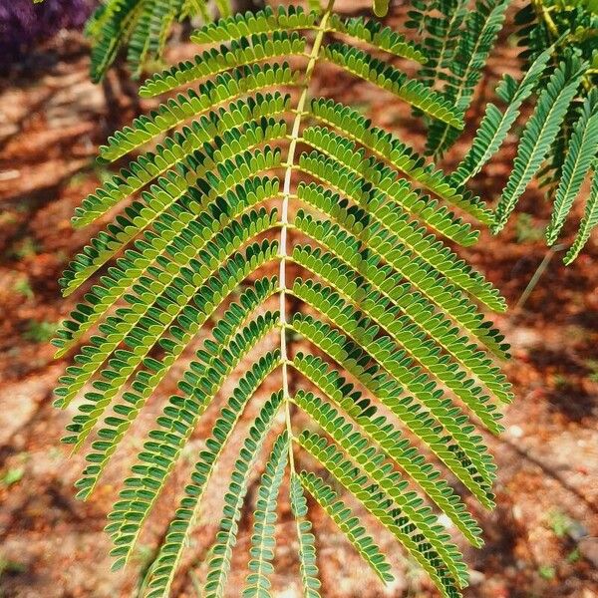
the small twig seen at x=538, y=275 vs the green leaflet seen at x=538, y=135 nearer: green leaflet
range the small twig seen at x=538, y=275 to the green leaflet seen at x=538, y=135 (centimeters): 45.4
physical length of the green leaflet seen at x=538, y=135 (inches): 3.3
